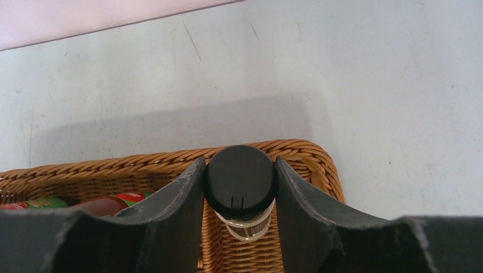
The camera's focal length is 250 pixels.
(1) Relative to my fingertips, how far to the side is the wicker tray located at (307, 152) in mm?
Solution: right by 59
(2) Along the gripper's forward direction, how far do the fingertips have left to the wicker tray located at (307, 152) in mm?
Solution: 47
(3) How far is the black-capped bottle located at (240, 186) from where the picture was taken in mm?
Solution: 113
